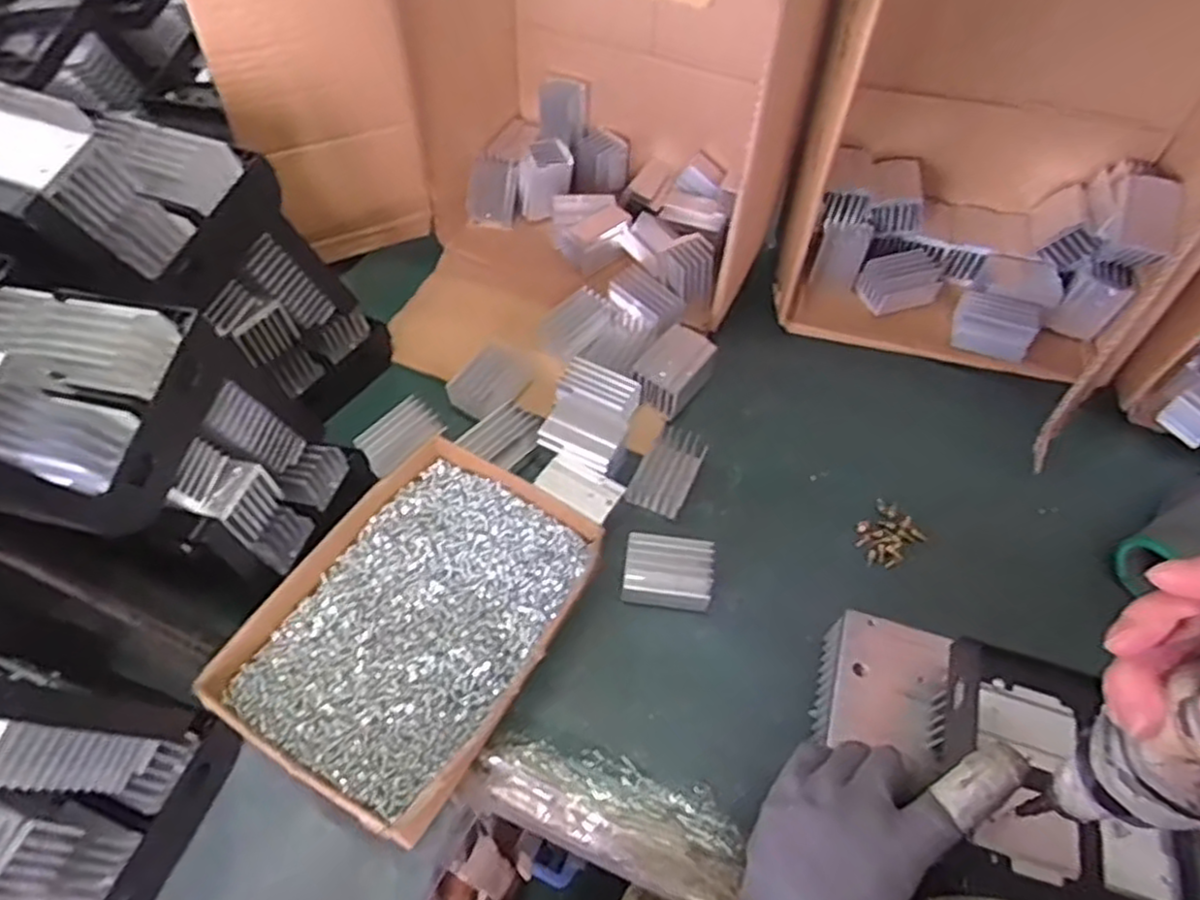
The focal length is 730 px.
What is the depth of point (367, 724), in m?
0.42
